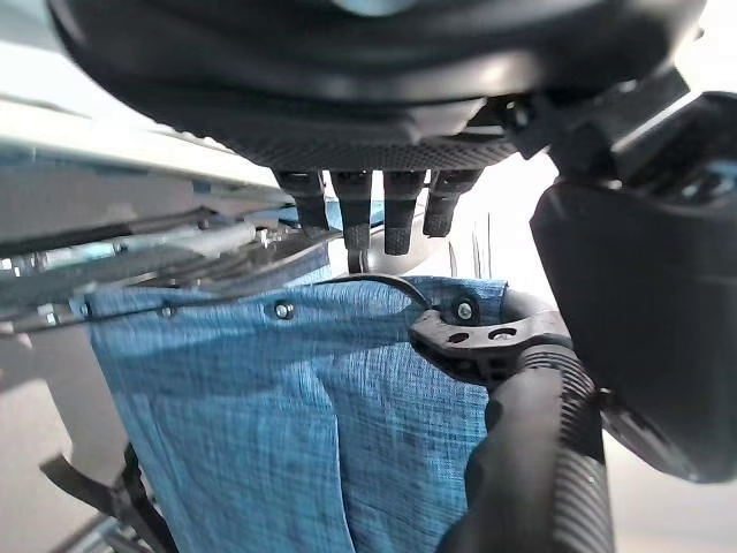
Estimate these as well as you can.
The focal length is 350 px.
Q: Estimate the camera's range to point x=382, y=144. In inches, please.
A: 2.7 inches
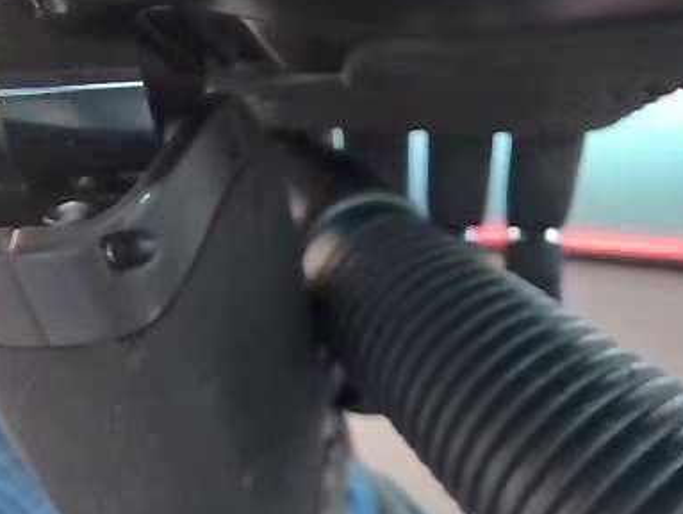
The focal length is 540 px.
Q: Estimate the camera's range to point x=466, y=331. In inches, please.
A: 2.5 inches
